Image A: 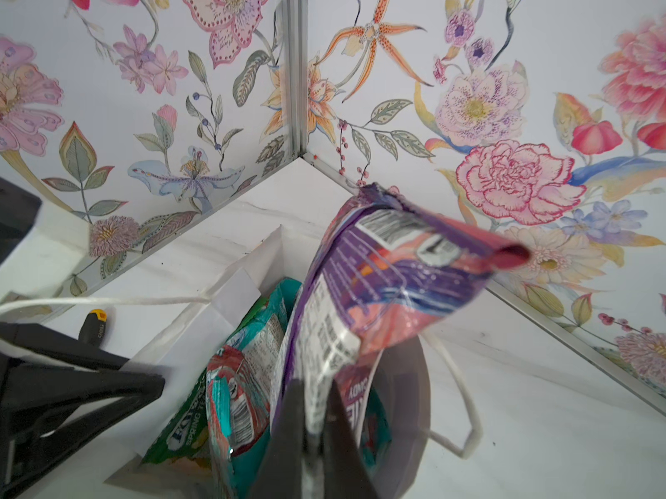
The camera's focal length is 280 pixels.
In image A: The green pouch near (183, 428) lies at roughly 8 inches from the camera.
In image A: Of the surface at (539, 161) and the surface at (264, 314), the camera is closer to the surface at (264, 314).
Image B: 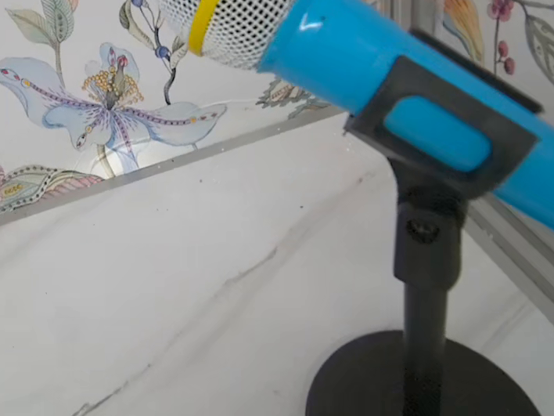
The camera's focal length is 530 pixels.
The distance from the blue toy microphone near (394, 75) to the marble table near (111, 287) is 12 inches.
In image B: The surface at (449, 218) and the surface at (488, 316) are 7 inches apart.
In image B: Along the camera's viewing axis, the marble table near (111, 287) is 16 inches out.
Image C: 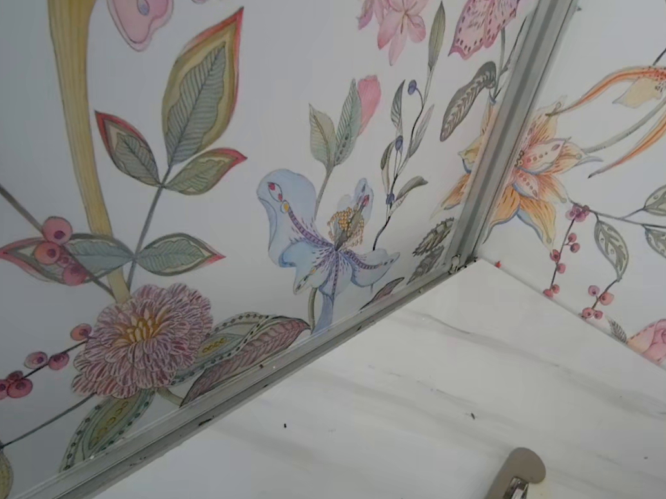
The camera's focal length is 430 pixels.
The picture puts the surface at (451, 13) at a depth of 15 inches.
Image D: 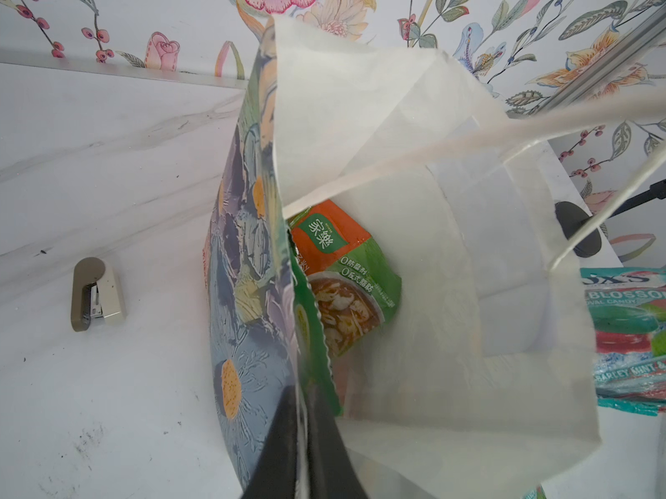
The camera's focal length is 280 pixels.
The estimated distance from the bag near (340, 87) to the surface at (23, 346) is 14 inches.
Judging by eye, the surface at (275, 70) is 4 inches from the camera.
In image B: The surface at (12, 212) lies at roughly 20 inches from the camera.
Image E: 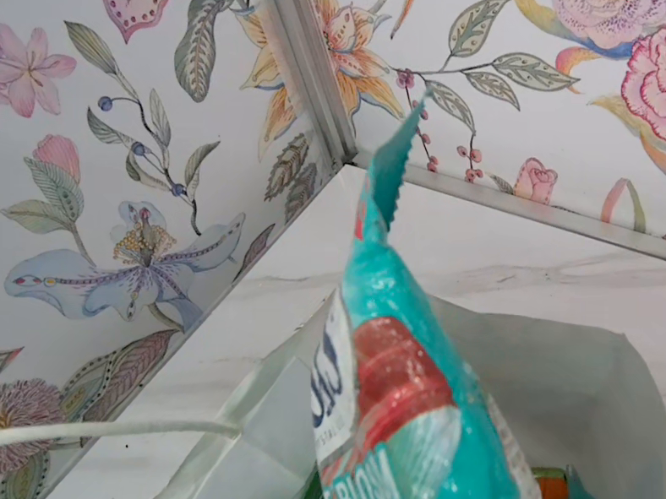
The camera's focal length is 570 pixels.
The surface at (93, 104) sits 23 inches from the camera.
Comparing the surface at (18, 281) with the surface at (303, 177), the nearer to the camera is the surface at (18, 281).
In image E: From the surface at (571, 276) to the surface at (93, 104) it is 18 inches.
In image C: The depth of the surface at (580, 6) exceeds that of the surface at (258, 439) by 8 inches.
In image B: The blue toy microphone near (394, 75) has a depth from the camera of 7 inches.
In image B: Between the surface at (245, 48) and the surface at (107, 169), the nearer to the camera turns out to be the surface at (245, 48).
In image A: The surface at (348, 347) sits 3 inches from the camera.
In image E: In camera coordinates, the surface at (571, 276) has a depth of 21 inches.
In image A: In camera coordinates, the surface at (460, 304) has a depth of 3 inches.
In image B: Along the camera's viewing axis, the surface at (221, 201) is 19 inches out.
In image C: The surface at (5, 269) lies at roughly 9 inches from the camera.
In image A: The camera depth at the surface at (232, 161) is 24 inches.
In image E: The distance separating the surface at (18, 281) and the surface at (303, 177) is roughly 13 inches.
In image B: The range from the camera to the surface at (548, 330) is 15 inches.
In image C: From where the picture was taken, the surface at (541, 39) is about 19 inches away.
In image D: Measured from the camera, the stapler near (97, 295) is 10 inches away.
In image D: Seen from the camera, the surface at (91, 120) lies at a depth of 13 inches.
